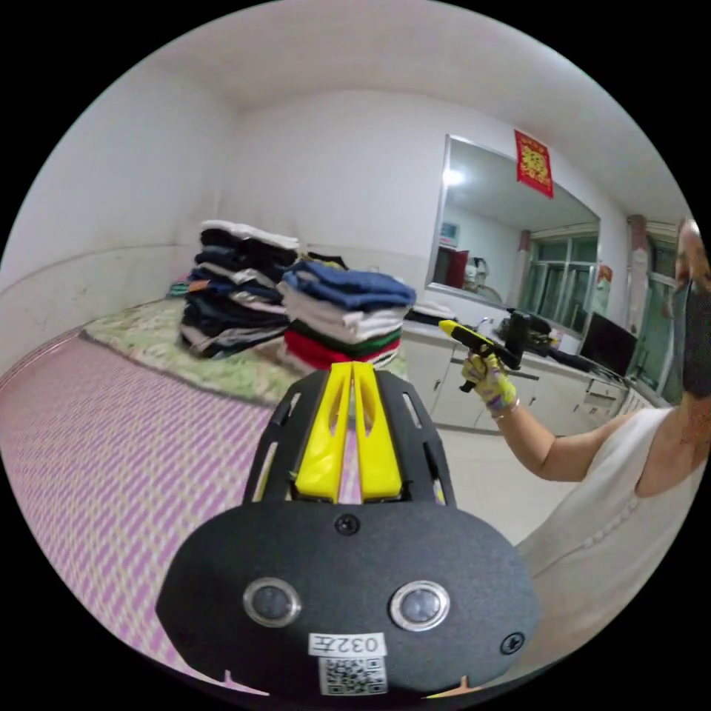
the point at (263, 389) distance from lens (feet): 1.9
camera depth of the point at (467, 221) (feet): 10.4
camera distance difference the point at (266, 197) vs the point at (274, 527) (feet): 4.8
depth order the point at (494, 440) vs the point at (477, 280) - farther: point at (477, 280)
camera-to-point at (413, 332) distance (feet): 4.5
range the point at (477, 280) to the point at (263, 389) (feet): 14.6
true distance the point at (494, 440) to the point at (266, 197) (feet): 10.3
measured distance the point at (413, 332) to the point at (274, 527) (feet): 4.6
